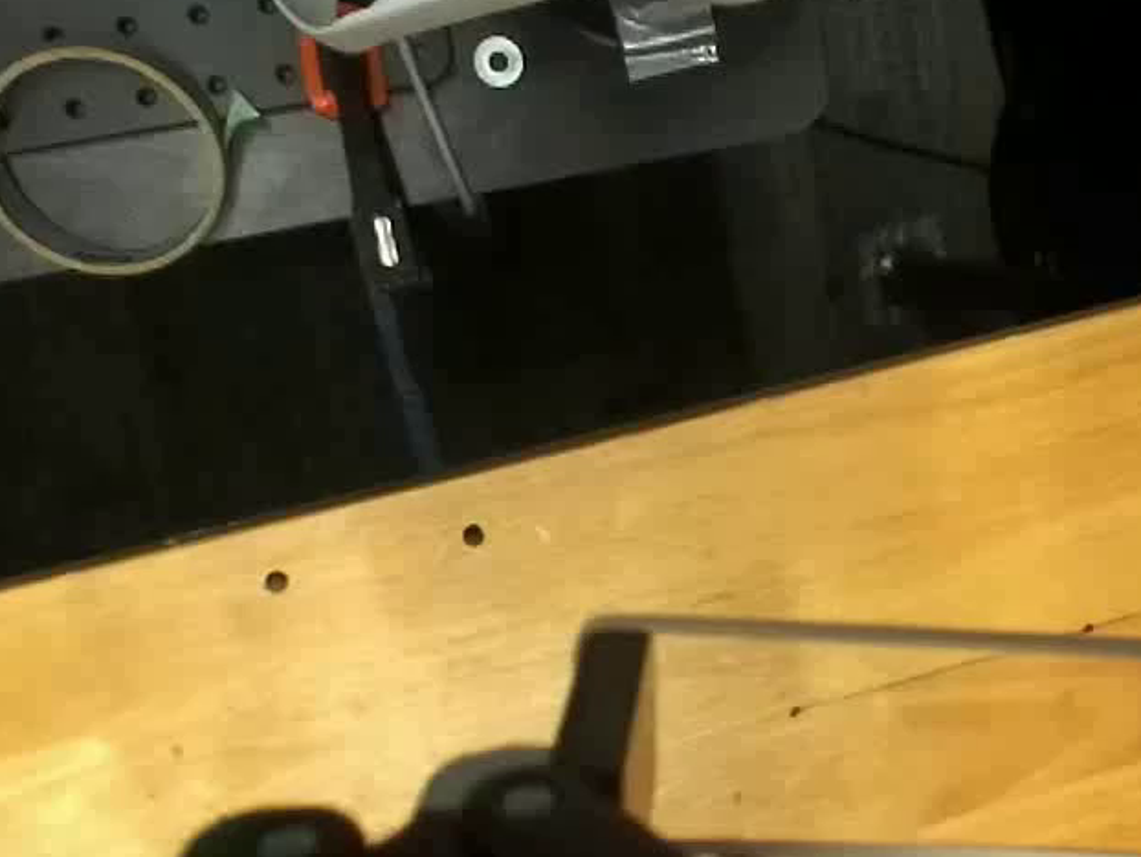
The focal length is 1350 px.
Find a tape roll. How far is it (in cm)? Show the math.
Position in the image: (26, 221)
Edges: (98, 48), (98, 274)
Apparent size = 274 − 48 = 226 px
Actual size ≈ 8.4 cm
Depth = focal length × actual size / apparent size = 1350 × 8.4 / 226 = 50.2 cm
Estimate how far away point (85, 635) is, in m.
0.53
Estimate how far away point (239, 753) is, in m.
0.56
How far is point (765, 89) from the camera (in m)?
0.56
